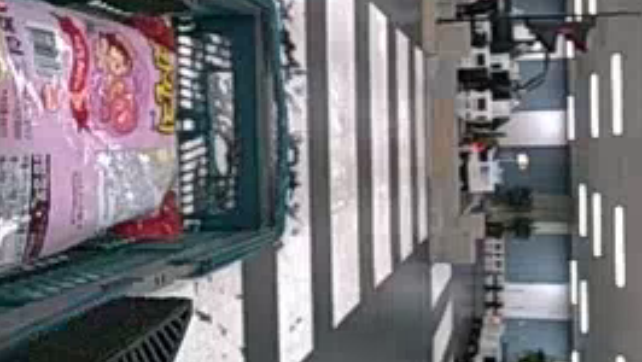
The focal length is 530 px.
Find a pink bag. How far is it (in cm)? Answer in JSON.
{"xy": [56, 131], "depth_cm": 27.1}
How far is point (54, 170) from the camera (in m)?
0.27
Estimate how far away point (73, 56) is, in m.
0.28
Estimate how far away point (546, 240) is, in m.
13.96
